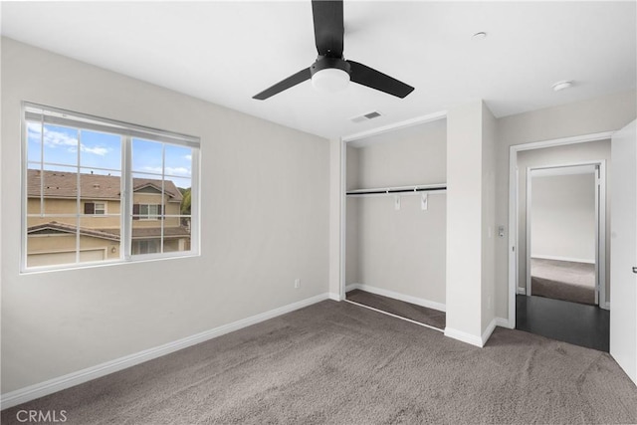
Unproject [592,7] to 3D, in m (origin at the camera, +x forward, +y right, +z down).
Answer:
(1.56, 1.58, -1.18)

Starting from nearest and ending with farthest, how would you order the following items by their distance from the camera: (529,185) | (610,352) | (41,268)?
(41,268) < (610,352) < (529,185)

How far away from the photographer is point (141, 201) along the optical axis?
8.48 ft

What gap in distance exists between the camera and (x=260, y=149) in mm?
3416

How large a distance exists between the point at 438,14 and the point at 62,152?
2931mm

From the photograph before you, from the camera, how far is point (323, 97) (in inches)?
110

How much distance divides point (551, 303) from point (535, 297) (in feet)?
1.00

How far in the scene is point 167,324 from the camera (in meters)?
2.63

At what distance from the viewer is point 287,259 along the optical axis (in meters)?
3.74

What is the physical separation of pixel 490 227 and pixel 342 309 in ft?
7.05

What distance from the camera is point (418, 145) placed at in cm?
413

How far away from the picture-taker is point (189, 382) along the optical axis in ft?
7.16

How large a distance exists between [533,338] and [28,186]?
482 cm

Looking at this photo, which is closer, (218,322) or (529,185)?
(218,322)

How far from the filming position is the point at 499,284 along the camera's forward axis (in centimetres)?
330

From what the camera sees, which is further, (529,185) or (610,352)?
(529,185)

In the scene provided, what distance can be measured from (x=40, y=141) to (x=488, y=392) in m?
3.92

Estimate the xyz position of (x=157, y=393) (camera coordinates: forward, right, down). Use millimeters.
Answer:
(2051, -1216, 1370)

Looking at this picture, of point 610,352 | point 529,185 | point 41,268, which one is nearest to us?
point 41,268

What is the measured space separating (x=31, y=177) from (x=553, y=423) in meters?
4.04

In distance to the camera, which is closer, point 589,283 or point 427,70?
point 427,70

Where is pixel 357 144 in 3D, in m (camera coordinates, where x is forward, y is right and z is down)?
(4.71, 0.68, -1.18)

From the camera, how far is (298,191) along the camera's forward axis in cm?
389
